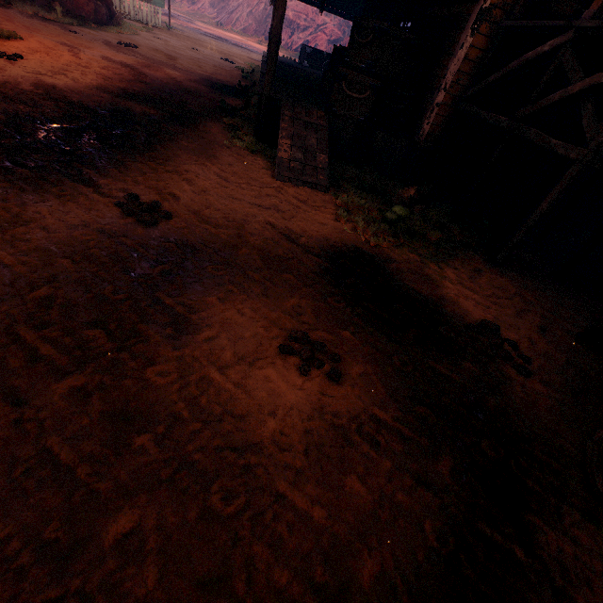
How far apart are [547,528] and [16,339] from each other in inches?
161

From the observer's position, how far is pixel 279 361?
2.64 m

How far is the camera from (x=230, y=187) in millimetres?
4977

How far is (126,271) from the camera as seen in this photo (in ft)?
9.73

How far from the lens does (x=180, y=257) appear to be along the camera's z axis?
10.9 feet

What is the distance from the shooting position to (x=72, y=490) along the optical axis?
1.65m

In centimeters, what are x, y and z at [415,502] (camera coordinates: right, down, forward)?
(78, 139, 208)

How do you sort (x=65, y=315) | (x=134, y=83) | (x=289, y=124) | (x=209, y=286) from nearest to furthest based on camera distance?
(x=65, y=315), (x=209, y=286), (x=289, y=124), (x=134, y=83)

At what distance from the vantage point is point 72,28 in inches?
456

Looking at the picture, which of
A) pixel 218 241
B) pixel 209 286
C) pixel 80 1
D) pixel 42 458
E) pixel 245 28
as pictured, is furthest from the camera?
pixel 245 28

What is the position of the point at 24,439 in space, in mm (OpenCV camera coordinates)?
(-1615, 806, 1761)

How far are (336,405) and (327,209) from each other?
378cm

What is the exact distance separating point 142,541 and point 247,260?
8.86 ft

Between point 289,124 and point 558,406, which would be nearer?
point 558,406

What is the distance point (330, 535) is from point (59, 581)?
4.45 ft

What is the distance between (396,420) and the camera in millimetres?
2510

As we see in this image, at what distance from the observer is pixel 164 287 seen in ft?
9.66

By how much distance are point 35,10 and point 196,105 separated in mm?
10748

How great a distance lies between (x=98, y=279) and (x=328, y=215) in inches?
141

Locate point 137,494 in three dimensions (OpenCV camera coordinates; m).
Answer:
(-0.93, 1.09, 1.71)

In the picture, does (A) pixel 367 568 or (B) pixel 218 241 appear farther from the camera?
(B) pixel 218 241

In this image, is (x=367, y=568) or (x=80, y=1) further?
(x=80, y=1)

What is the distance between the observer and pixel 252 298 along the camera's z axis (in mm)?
3158
